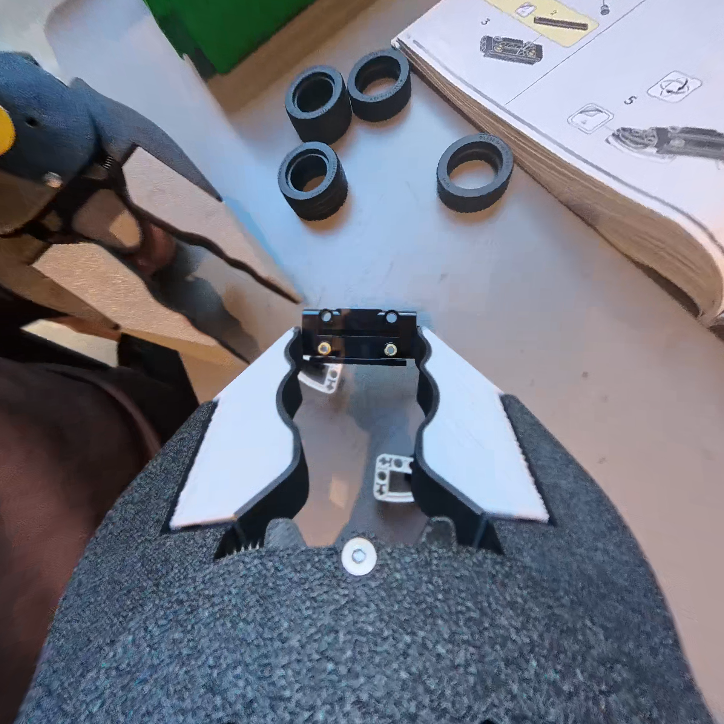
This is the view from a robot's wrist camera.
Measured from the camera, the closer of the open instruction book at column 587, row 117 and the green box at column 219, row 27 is the open instruction book.
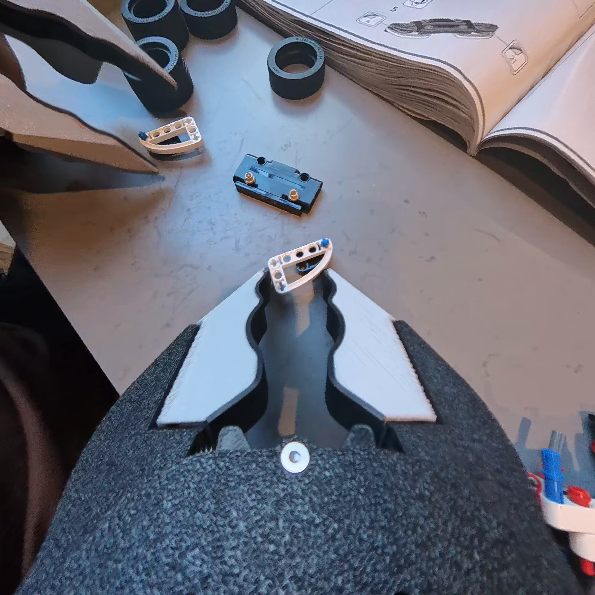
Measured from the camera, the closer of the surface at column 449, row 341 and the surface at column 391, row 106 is the surface at column 449, row 341.
